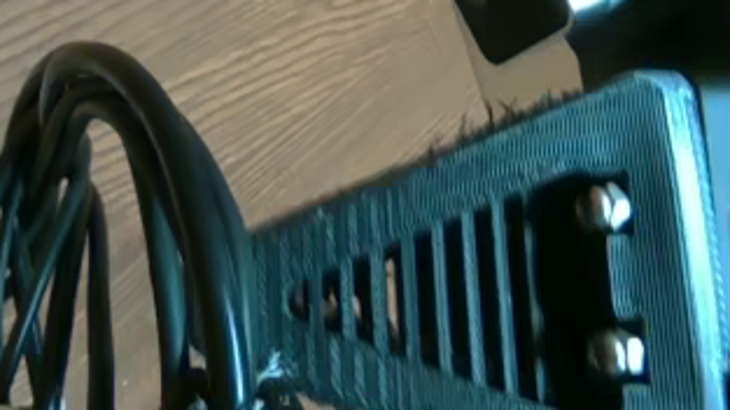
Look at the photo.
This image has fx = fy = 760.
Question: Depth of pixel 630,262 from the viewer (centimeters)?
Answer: ~11.8 centimeters.

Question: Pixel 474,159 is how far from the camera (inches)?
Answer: ~4.7 inches.

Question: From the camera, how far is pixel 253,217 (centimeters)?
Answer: ~54.8 centimeters.

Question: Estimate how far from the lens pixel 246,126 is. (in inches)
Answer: ~21.7 inches.

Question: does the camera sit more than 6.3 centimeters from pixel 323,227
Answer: Yes.

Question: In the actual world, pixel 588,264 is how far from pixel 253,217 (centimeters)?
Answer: ~44.4 centimeters.

